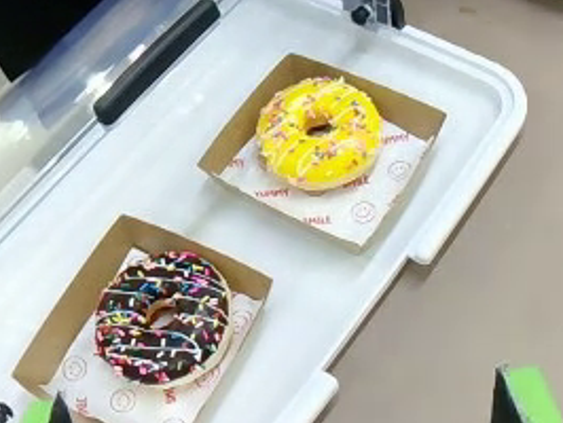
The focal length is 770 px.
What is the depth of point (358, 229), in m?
0.539
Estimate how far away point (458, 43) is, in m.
0.633
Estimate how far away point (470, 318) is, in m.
0.497
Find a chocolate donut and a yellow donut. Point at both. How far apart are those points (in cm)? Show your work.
Chocolate donut: at (164, 309), depth ~ 49.7 cm
Yellow donut: at (320, 130), depth ~ 57.6 cm
Offset in the image plane ~ 16.4 cm
Depth offset = 57.6 - 49.7 = 7.9 cm
Total distance = sqrt(offset in the image plane**2 + depth offset**2) = sqrt(16.4**2 + 7.9**2) = 18.2 cm
